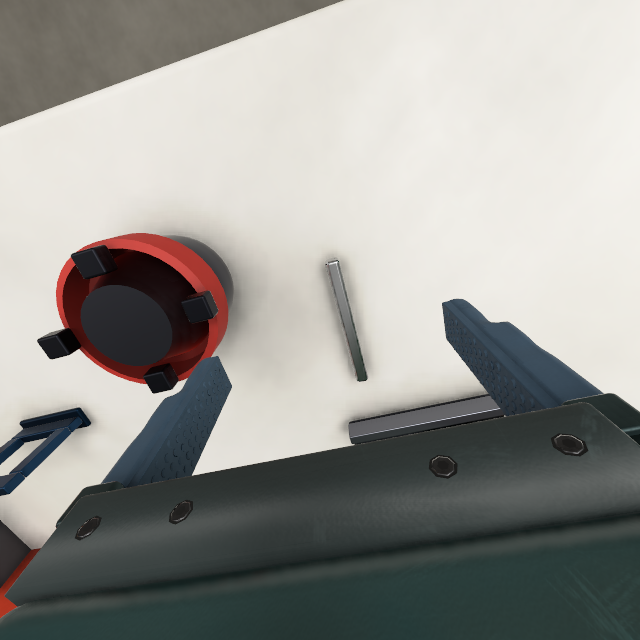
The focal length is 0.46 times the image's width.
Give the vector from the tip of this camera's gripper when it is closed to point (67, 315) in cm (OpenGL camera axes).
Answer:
(-19.6, 1.7, -8.0)

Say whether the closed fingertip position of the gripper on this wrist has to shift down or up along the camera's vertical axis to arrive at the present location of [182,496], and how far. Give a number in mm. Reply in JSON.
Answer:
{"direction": "down", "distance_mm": 23}

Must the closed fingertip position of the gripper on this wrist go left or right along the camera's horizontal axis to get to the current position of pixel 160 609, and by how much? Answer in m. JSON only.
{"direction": "left", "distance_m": 0.028}

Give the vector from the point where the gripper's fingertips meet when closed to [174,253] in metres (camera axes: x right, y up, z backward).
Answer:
(-0.108, 0.061, -0.065)

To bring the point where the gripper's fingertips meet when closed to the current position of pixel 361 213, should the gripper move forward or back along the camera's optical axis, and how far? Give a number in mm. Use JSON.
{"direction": "forward", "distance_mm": 126}

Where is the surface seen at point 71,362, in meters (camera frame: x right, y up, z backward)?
(-0.281, -0.048, -0.347)

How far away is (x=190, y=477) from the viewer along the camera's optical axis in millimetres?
67

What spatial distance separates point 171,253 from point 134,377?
0.369ft

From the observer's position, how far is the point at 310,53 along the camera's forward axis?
232mm

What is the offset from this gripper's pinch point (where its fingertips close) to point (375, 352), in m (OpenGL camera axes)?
(0.056, -0.022, -0.184)

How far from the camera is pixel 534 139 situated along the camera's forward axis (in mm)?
253

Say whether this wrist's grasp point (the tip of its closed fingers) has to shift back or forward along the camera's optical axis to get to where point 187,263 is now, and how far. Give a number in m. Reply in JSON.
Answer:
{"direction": "forward", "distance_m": 0.067}

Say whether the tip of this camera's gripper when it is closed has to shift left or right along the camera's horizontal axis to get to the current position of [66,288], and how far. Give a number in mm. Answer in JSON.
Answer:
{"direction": "left", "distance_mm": 191}

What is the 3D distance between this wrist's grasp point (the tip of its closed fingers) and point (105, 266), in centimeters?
16.1

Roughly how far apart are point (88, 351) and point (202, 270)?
4.51 inches

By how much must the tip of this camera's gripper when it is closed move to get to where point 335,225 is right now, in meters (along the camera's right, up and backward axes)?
(0.009, 0.101, -0.131)

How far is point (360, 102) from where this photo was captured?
0.245m

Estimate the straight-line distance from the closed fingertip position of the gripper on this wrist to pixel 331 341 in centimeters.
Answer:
18.0

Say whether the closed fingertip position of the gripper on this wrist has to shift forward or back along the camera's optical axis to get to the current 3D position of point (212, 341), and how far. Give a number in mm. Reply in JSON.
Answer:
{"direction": "forward", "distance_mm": 86}

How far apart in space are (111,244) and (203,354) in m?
0.099
